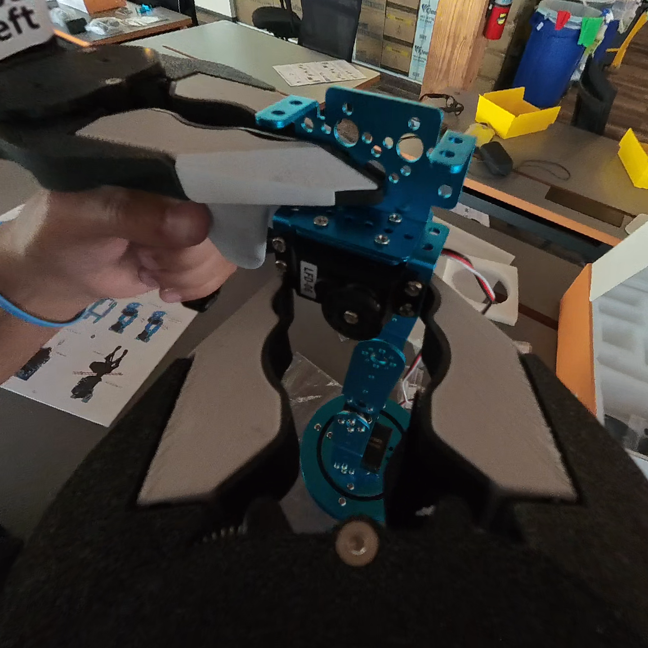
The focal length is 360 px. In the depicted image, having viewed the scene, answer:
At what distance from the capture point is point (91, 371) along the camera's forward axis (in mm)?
489

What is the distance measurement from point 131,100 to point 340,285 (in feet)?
0.378

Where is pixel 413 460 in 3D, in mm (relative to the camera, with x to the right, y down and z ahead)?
(76, 112, 294)

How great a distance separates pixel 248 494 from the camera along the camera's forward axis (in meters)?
0.069

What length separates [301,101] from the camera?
0.119m

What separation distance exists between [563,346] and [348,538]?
0.538 metres

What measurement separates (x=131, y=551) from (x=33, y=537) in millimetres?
16

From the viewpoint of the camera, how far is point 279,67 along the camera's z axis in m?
1.940

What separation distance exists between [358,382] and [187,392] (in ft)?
0.386

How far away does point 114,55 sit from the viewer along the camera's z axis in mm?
162

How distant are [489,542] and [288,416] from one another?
0.043 m

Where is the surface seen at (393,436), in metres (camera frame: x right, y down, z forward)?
(0.060, 0.094, 0.298)

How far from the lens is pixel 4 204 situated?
71.3 cm

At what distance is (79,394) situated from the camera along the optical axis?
0.471 m

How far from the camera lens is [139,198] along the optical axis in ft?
0.483

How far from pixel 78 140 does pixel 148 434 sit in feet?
0.331

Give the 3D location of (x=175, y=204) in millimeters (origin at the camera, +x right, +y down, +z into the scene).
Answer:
(-56, -46, 145)

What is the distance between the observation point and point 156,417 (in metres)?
0.080
